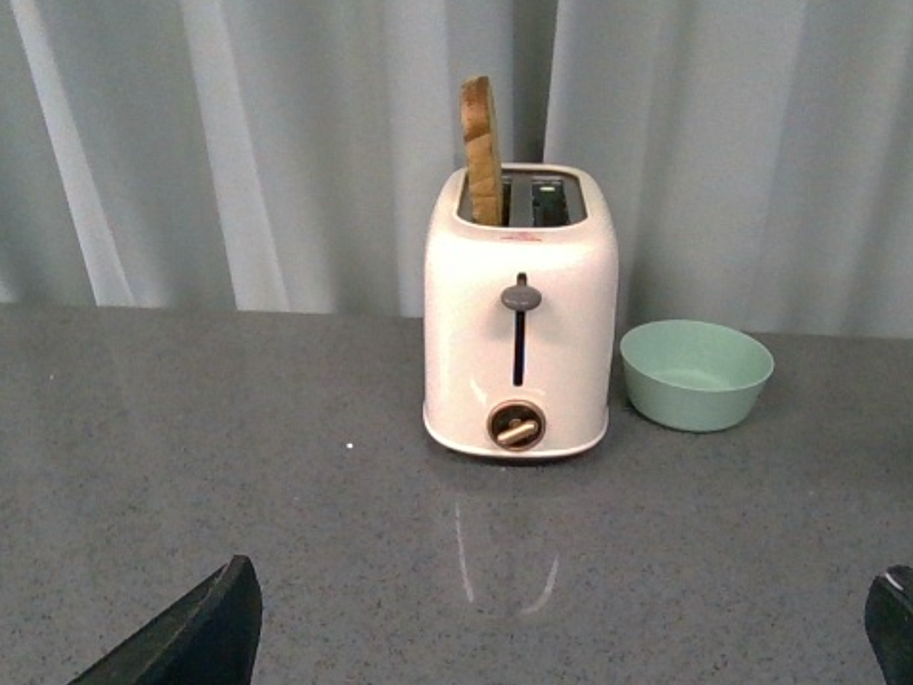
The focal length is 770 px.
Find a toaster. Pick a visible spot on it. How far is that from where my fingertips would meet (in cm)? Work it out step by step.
Where the fingertips would meet: pixel (556, 588), depth ≈ 10.2 cm
Toaster: pixel (521, 293), depth ≈ 45.3 cm
Ahead = object depth - fingertip depth = 45.3 - 10.2 = 35.1 cm
Right of the fingertips ≈ 1.0 cm
Down from the fingertips ≈ -10.1 cm
Straight-line distance = √(ahead² + right² + down²) = √(35.1² + 1.0² + (-10.1)²) = 36.5 cm
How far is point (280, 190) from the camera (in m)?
0.698
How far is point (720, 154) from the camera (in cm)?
66.8
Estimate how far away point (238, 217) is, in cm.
72.3
